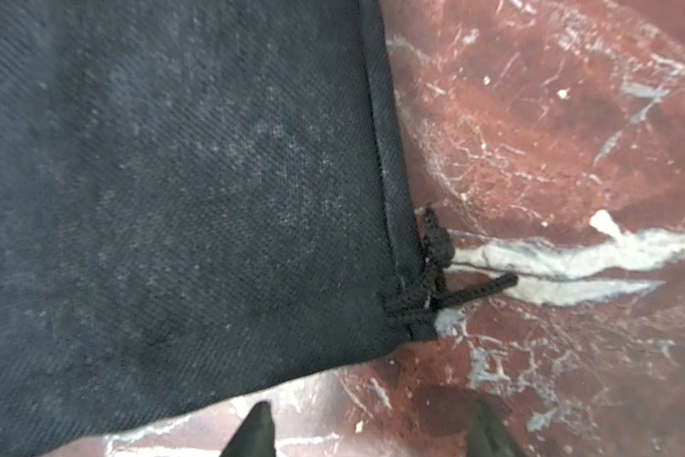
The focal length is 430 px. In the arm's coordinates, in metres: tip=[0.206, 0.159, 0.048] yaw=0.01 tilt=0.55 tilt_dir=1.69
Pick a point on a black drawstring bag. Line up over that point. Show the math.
Black drawstring bag: pixel (94, 225)
Going straight down, the gripper lands at: (379, 362)
Error right in the image ≈ -0.059 m
Error up in the image ≈ 0.041 m
Image right, in the arm's axes = (cos(yaw), sin(yaw)) = (cos(0.01), sin(0.01)) = (1.000, 0.010)
Image up, in the arm's axes = (-sin(yaw), cos(yaw)) = (-0.010, 1.000)
Move = error right × image right + error up × image up = -0.059 × (1.000, 0.010) + 0.041 × (-0.010, 1.000) = (-0.059, 0.040) m
Target = tip + move = (0.206, 0.159) + (-0.059, 0.040) = (0.147, 0.199) m
Length of the move = √((-0.059)² + 0.040²) = 0.071 m
Already lined up (within 0.02 m)? 0.071 ≥ 0.02, so no
